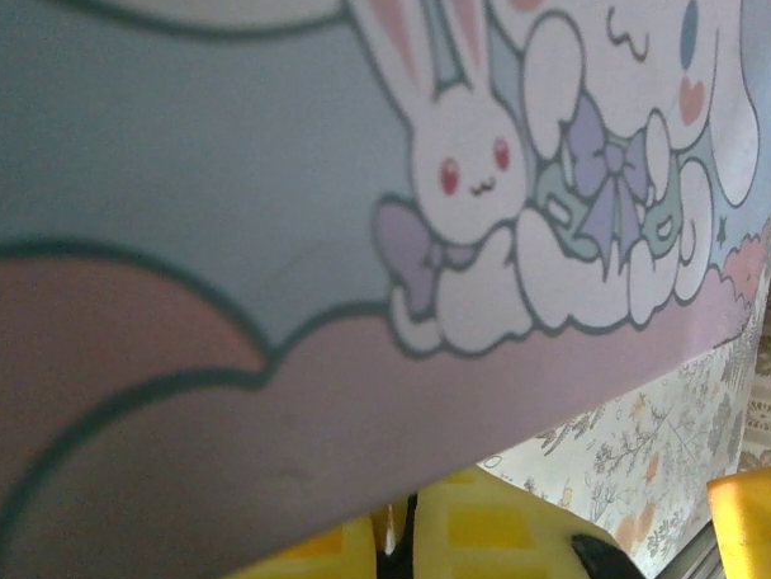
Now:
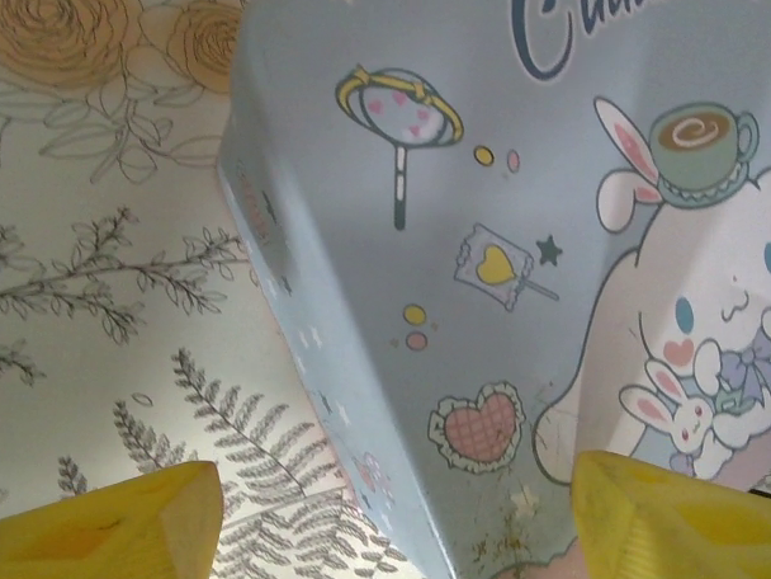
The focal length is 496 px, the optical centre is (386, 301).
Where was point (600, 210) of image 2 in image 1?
out of view
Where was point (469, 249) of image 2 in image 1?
out of view
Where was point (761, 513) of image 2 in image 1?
on the gripper
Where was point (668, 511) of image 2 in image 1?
on the gripper
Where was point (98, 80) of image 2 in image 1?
out of view
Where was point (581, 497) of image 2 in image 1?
moved
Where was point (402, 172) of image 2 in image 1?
out of view
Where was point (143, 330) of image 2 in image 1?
out of view
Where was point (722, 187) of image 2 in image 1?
out of view
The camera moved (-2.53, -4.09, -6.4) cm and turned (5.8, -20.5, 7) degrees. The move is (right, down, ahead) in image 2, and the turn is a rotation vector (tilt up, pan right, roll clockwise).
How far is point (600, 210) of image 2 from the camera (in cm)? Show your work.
Same point in image 1: out of view, so can't triangulate
Estimated depth ≈ 10.3 cm
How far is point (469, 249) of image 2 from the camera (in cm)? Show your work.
Same point in image 1: out of view, so can't triangulate
Estimated depth ≈ 9.1 cm
